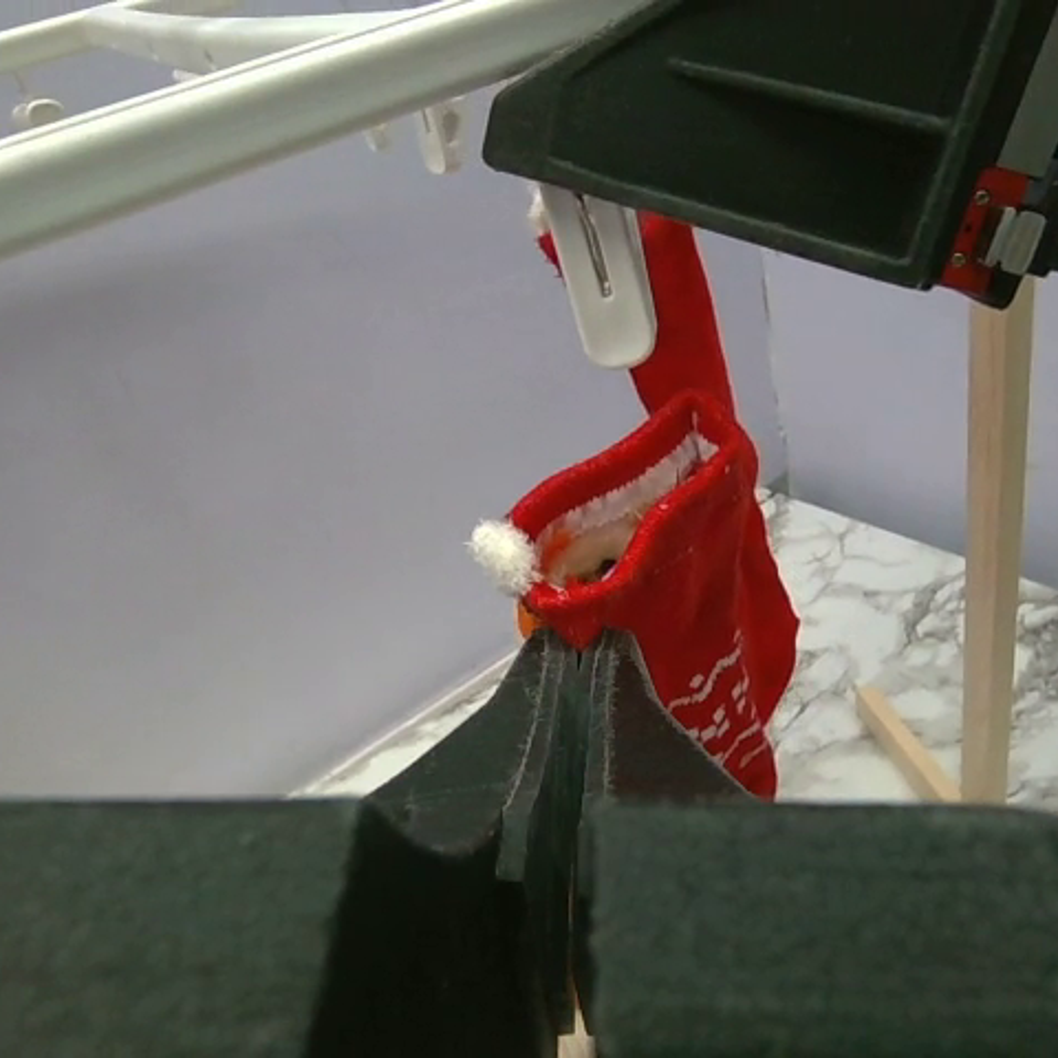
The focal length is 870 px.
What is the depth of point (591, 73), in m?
0.149
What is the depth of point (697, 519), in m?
0.161
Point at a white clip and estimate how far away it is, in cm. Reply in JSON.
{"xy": [598, 232], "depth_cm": 16.6}
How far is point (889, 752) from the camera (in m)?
0.565
